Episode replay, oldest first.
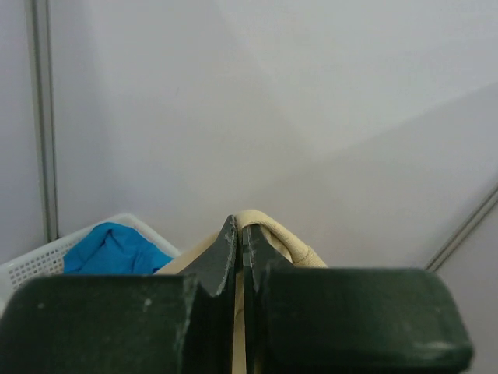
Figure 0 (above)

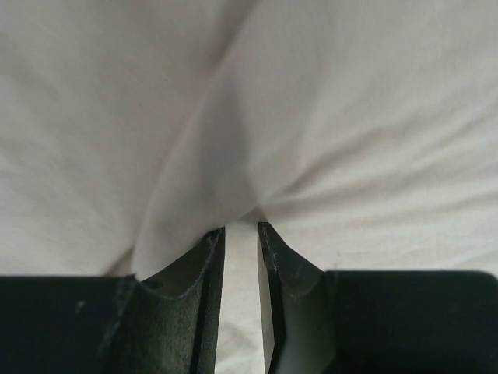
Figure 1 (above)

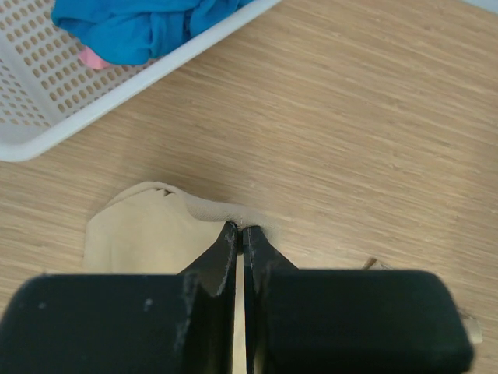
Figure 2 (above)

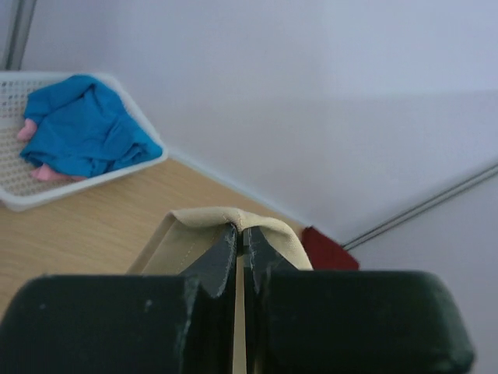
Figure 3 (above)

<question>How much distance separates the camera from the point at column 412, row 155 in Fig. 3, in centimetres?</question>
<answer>89.1</answer>
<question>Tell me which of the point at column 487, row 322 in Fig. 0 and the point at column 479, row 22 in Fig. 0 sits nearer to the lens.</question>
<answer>point at column 479, row 22 in Fig. 0</answer>
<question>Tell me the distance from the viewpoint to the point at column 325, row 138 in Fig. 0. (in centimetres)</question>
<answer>76.5</answer>
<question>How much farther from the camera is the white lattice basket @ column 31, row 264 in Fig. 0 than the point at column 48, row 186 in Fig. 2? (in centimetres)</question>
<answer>32.1</answer>
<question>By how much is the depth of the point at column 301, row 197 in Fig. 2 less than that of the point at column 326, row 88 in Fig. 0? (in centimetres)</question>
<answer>31.5</answer>
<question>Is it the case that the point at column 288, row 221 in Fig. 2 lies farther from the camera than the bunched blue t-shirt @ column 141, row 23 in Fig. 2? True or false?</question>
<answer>True.</answer>
